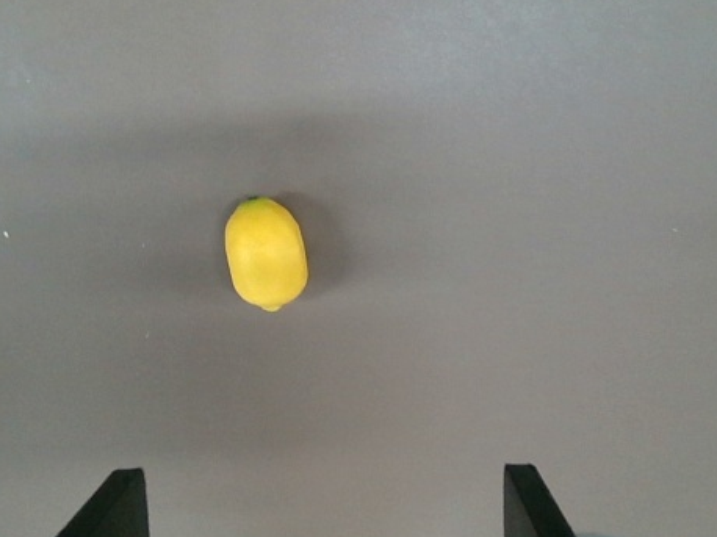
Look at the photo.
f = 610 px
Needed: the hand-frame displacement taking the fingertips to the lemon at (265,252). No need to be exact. 61 mm to the left; 29 mm up; 293 mm forward
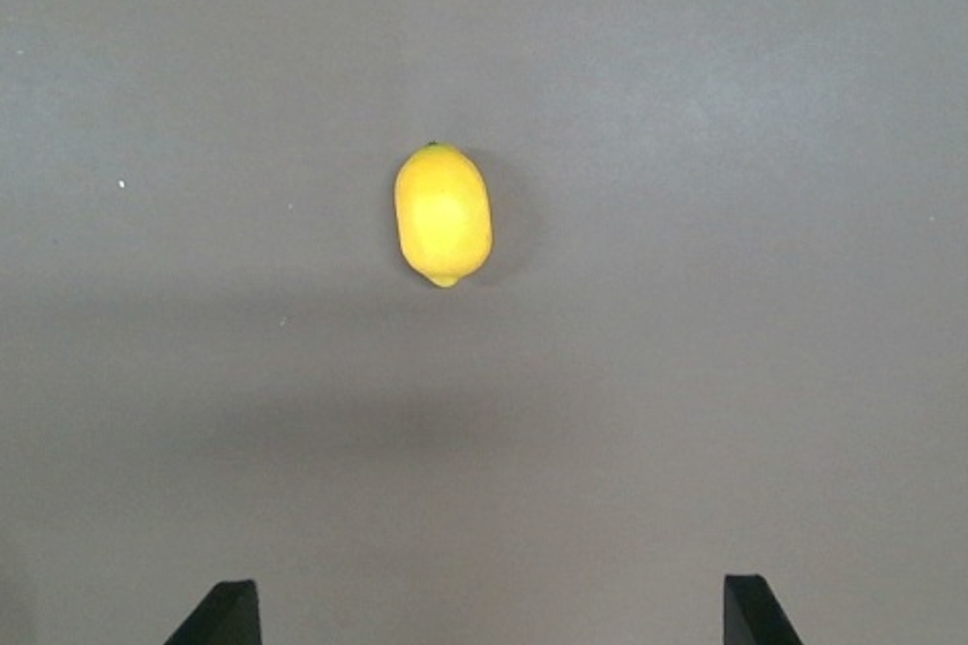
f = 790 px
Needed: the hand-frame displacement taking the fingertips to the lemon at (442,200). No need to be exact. 48 mm to the left; 86 mm up; 331 mm forward
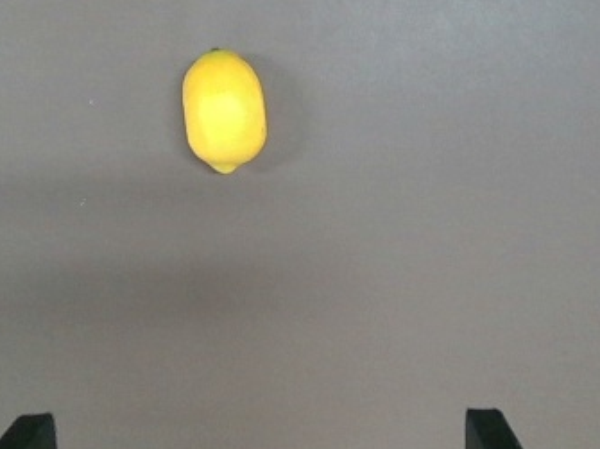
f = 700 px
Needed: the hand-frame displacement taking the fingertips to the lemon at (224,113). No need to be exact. 44 mm to the left; 62 mm up; 337 mm forward
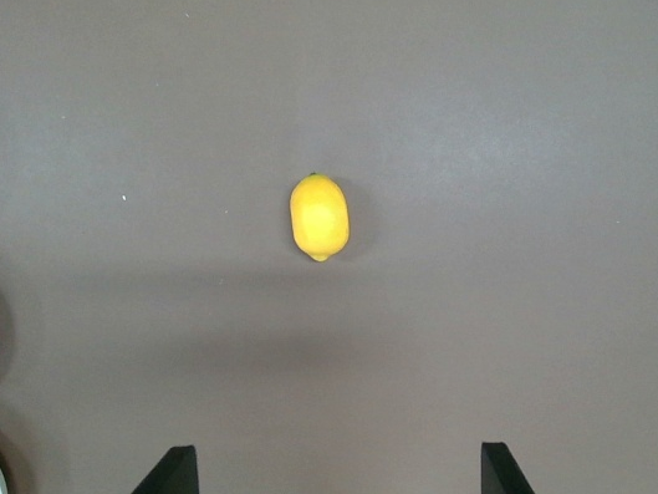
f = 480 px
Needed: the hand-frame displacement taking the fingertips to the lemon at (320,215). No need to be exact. 37 mm to the left; 83 mm up; 334 mm forward
